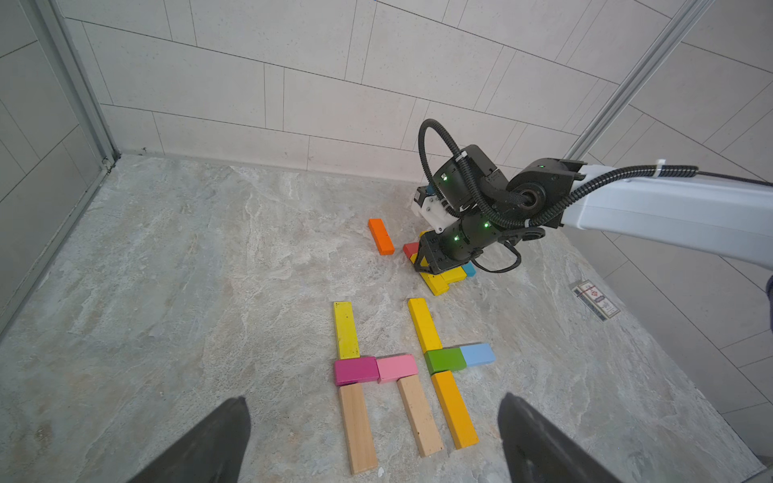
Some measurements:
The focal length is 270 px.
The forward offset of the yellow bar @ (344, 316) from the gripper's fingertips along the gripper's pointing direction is twenty-seven centimetres.
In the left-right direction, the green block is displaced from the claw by eleven centimetres to the right.
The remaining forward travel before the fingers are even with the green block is twenty-four centimetres.
